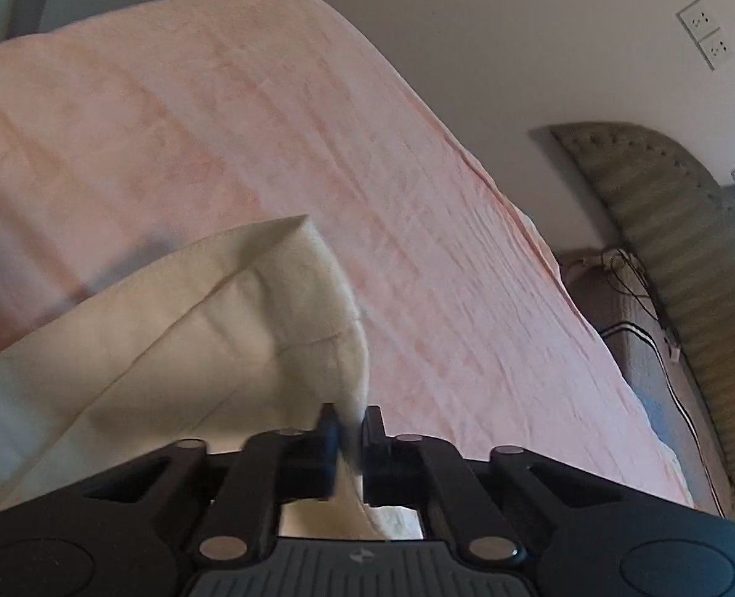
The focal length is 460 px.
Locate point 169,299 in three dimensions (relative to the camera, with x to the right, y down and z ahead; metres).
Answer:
(-0.070, 0.000, 0.153)

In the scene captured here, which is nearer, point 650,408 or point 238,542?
point 238,542

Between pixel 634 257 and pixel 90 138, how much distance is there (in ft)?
4.250

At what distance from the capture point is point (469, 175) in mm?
441

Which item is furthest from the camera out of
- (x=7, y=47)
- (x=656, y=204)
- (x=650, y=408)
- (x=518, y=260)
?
(x=656, y=204)

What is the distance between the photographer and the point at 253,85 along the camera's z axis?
10.68 inches

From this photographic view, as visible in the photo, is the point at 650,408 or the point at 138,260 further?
the point at 650,408

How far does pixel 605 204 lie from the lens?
3.660ft

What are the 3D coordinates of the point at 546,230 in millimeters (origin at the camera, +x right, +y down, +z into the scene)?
(515, -196, 1248)

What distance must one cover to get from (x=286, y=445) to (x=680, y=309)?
1433 millimetres

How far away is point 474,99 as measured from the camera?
45.02 inches

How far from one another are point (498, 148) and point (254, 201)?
3.617 feet

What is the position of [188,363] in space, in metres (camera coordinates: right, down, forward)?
(-0.062, 0.022, 0.152)

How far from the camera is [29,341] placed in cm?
12.5

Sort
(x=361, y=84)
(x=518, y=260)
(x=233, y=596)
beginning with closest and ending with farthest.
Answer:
(x=233, y=596), (x=361, y=84), (x=518, y=260)

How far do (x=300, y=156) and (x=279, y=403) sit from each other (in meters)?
0.169

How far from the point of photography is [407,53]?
114.1cm

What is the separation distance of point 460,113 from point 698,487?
1.243 m

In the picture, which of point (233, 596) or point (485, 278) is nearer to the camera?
point (233, 596)

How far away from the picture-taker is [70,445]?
116mm

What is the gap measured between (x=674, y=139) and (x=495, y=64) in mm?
519

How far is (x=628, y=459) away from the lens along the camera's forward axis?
0.476 meters

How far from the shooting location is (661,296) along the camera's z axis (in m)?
1.165
